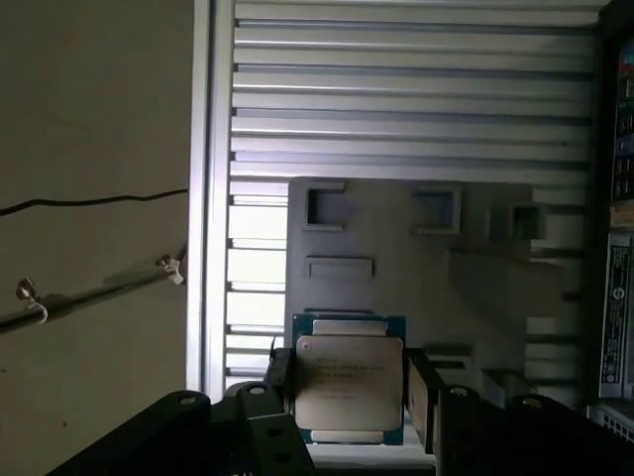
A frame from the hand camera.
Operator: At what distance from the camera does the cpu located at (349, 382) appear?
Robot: Maybe 15.4 centimeters.
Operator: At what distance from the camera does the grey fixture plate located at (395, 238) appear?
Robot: Maybe 34.9 centimeters.
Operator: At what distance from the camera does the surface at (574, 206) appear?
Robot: Maybe 35.1 centimeters.
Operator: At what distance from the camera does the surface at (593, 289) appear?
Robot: Maybe 33.9 centimeters.
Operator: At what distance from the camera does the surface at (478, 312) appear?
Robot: Maybe 35.0 centimeters.
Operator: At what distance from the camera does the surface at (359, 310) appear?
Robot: Maybe 35.1 centimeters.
